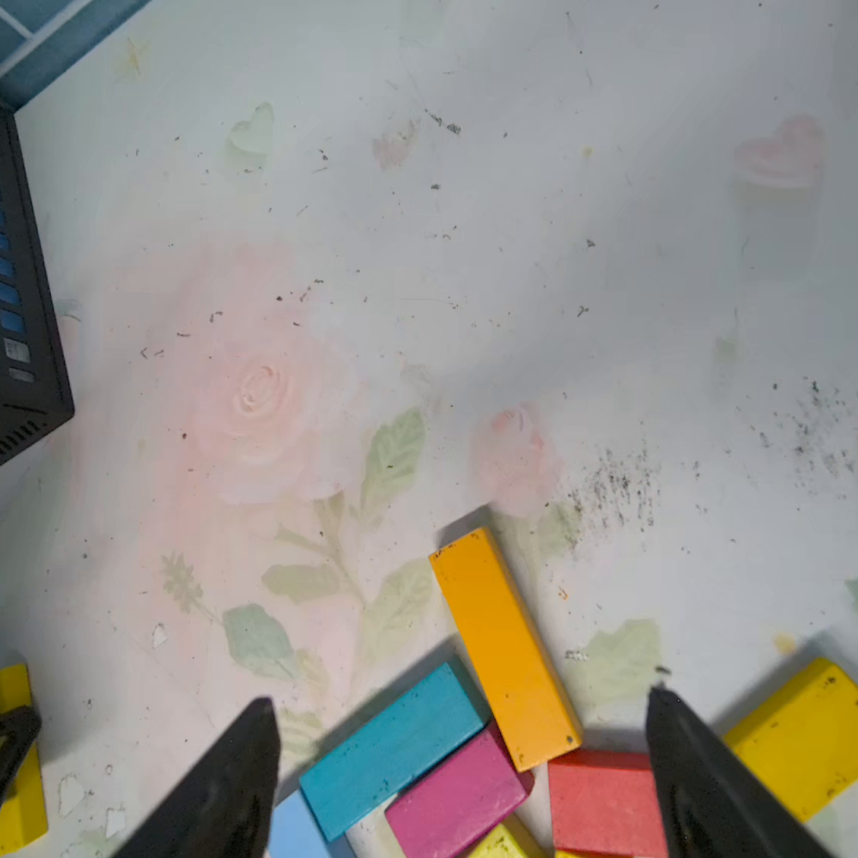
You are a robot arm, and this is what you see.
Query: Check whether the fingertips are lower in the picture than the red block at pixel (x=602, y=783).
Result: No.
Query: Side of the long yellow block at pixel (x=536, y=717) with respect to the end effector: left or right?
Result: That's right.
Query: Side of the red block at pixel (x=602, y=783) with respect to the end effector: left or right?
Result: That's right.
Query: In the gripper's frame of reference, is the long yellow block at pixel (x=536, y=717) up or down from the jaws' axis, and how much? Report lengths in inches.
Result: The gripper should go 4.3 in down.
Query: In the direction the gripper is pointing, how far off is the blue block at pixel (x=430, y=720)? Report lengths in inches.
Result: Around 3.3 in to go.
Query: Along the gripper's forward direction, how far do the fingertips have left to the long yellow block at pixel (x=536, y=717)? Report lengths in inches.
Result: Still 3.0 in.
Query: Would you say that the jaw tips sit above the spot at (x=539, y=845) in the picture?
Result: Yes.
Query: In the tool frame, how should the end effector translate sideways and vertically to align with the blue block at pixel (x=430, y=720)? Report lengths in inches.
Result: The gripper should go 0.3 in left and 4.9 in down.
